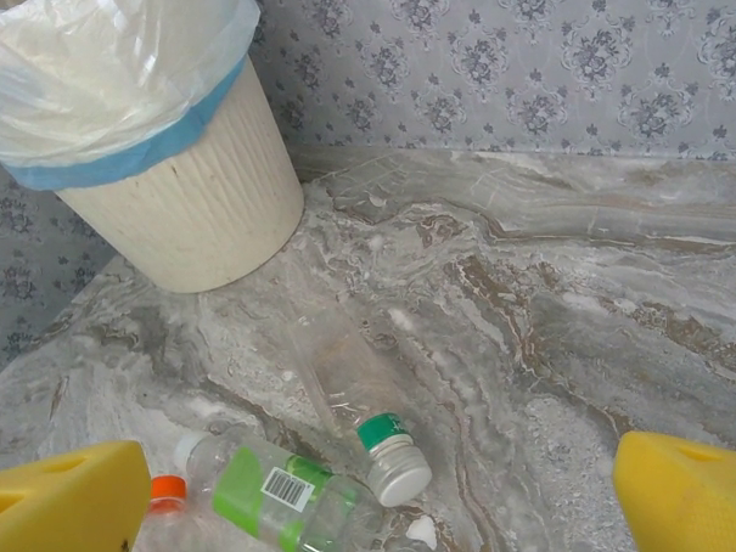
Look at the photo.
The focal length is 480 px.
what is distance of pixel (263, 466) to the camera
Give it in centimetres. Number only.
31.3
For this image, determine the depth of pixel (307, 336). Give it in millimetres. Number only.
454
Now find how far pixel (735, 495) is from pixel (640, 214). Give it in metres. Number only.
0.431
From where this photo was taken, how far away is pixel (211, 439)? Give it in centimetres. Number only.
37.2
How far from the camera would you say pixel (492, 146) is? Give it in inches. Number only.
23.0
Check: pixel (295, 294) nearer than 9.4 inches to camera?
no
